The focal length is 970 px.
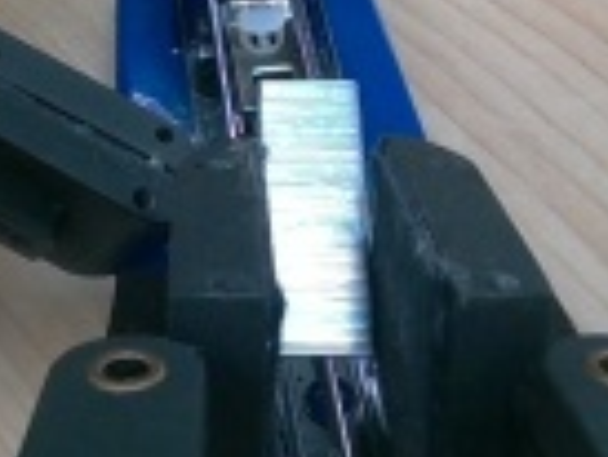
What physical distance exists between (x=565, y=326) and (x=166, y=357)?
3.1cm

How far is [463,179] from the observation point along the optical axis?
8.9cm

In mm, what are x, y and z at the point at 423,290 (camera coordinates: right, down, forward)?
(9, 5, 79)

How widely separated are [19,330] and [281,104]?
0.260 ft

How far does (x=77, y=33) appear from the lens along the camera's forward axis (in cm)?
19.1

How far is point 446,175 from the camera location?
0.293 feet

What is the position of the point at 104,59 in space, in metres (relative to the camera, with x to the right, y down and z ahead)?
(-0.040, -0.033, 0.187)

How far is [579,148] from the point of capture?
0.584ft

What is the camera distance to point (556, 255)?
6.55 inches

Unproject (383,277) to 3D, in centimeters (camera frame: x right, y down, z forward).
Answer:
(0.7, 0.4, 9.1)

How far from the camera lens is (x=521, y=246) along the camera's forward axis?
0.080m

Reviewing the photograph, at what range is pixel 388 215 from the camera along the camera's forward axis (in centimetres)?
8.8

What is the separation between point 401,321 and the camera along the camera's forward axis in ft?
0.277

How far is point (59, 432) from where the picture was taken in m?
0.064

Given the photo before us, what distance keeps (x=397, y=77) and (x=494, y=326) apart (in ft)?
0.339
